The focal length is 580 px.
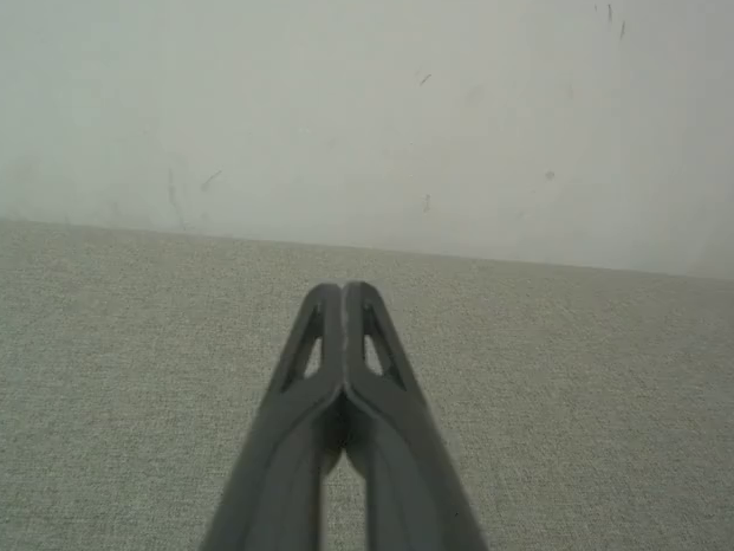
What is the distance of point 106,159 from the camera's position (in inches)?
22.27

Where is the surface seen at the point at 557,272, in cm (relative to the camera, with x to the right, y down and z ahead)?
(14.7, -0.2, 45.8)

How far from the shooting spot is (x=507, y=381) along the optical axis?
33.0 cm

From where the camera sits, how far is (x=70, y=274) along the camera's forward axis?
0.384m

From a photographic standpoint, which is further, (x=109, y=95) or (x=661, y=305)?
(x=109, y=95)

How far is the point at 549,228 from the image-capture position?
0.653m

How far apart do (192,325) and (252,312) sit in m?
0.036

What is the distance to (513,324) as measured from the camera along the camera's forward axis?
382 mm

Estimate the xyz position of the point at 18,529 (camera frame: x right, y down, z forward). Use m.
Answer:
(-0.129, 0.094, 0.220)

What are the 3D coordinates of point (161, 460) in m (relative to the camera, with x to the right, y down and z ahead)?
(-0.089, 0.079, 0.257)

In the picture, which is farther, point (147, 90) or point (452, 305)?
point (147, 90)

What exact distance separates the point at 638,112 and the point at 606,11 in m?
0.115

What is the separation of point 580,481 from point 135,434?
203 mm

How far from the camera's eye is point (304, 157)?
0.581 metres

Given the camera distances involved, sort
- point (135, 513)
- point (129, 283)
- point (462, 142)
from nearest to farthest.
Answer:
point (135, 513), point (129, 283), point (462, 142)

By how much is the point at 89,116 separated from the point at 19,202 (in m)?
0.127

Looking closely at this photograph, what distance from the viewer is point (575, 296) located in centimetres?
42.4

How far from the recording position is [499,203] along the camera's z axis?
2.067 ft

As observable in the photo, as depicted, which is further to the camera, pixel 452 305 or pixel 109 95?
pixel 109 95

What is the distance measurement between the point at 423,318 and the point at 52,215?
17.05 inches

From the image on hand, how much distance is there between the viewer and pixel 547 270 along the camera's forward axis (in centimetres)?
45.5

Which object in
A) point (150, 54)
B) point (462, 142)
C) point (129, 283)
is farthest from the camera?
point (462, 142)

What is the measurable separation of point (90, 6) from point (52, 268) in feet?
0.829
